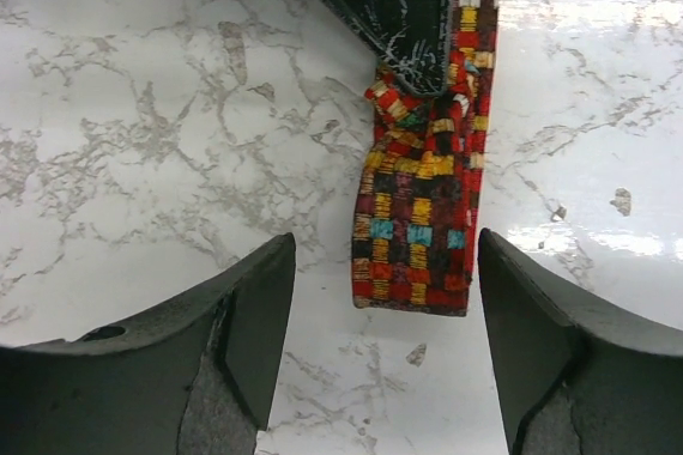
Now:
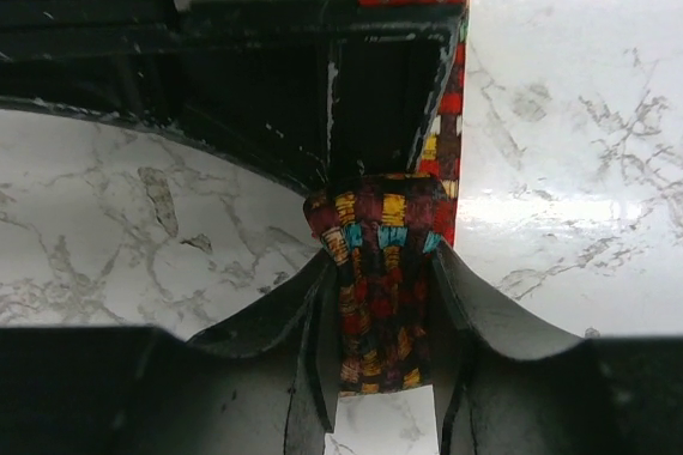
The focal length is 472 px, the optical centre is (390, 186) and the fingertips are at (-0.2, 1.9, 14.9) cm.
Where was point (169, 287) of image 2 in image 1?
[234, 132]
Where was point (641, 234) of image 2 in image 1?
[671, 94]
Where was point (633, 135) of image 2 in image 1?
out of view
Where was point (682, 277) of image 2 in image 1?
out of view
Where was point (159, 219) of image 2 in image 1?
[232, 68]
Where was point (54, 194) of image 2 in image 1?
[148, 45]
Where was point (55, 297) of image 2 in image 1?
[138, 138]
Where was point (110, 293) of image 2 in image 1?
[184, 136]
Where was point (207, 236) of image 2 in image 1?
[271, 85]
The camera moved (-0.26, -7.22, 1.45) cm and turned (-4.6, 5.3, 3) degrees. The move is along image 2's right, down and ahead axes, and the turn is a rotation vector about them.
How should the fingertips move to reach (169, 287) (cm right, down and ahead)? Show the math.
In image 1: (234, 132)
Lens distortion: small
Without the rotation = (234, 132) rotated by (4.6, -5.3, -3) degrees = (178, 100)
Disparity in y = 100 - 287 = -187 px
Pixels from centre = 100 - 186 = -86 px
Depth = (focal length * move down - pixels from centre * move ahead) / disparity = (472 * (-7.22) - (-86) * 1.45) / (-187) = (-3407.84 - (-124.7)) / (-187) = -3283.14 / (-187) = 17.6 cm
Right of the camera = (x - centre x) * depth / focal length = (169 - 390) * 17.6 / 472 = -8.2 cm
Down from the camera = (y - centre y) * depth / focal length = (287 - 186) * 17.6 / 472 = 3.8 cm
From the fingertips = (right, down, depth) - fingertips = (-8.2, 3.8, 17.6) - (-0.2, 1.9, 14.9) = (-8.0, 1.9, 2.7) cm
Would the fingertips close on that exact spot? no
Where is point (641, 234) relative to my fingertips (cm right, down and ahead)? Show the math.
In image 1: (671, 94)
Lens distortion: small
Without the rotation = (671, 94) rotated by (4.6, -5.3, -3) degrees = (614, 46)
Disparity in y = 46 - 234 = -188 px
Pixels from centre = 46 - 186 = -140 px
Depth = (focal length * move down - pixels from centre * move ahead) / disparity = (472 * (-7.22) - (-140) * 1.45) / (-188) = (-3407.84 - (-203)) / (-188) = -3204.84 / (-188) = 17.0 cm
Right of the camera = (x - centre x) * depth / focal length = (641 - 390) * 17.0 / 472 = 9.0 cm
Down from the camera = (y - centre y) * depth / focal length = (234 - 186) * 17.0 / 472 = 1.7 cm
From the fingertips = (right, down, depth) - fingertips = (9.0, 1.7, 17.0) - (-0.2, 1.9, 14.9) = (9.2, -0.2, 2.1) cm
Would the fingertips close on that exact spot? no
